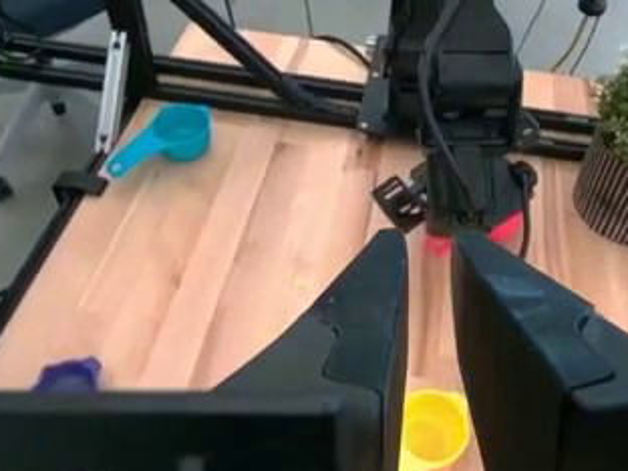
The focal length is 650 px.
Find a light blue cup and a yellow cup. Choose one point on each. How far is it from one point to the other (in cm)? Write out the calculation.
Light blue cup: pixel (174, 137), depth ≈ 80.2 cm
Yellow cup: pixel (433, 425), depth ≈ 58.2 cm
Difference across the image ≈ 39.5 cm
Depth difference = 80.2 - 58.2 = 22.0 cm
Total distance = √(difference across the image² + depth difference²) = √(39.5² + 22.0²) = 45.2 cm
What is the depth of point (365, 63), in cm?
97.6
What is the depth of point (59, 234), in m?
0.72
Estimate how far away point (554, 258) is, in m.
0.75
